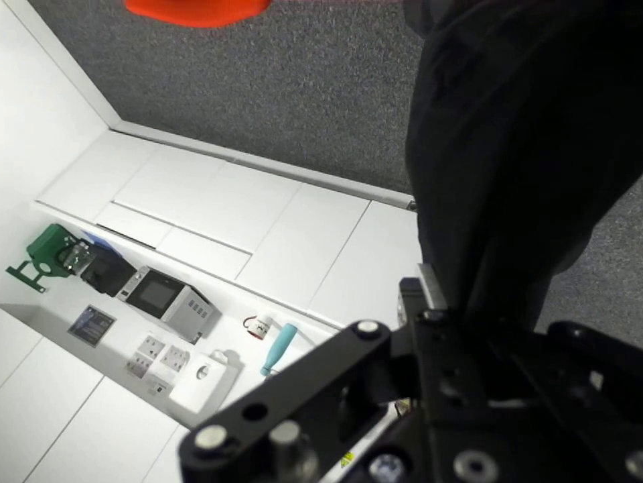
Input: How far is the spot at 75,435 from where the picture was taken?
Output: Approx. 8.1 feet
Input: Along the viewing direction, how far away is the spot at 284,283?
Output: Approx. 7.5 feet
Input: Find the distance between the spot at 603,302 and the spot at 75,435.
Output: Approx. 9.3 feet
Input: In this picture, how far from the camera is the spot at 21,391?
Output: Approx. 8.9 feet
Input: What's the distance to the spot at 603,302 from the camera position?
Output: Approx. 7.6 feet
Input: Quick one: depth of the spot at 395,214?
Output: Approx. 7.7 feet
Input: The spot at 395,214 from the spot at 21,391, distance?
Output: Approx. 7.7 feet
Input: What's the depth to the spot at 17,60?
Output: Approx. 9.6 feet
